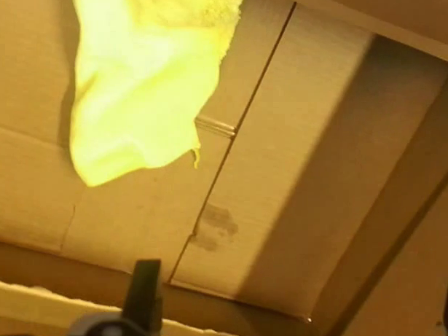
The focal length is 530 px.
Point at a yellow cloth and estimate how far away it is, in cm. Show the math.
Pixel: (142, 87)
Edge pixels: (74, 62), (230, 46)
Size in the image = sqrt((230 - 74)^2 + (62 - 46)^2) = 157 px
True size: about 12.0 cm
Depth = focal length * true size / size in the image = 530 * 12.0 / 157 = 40.5 cm
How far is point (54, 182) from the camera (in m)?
0.475
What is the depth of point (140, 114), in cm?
42.9
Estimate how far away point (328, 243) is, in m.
0.557
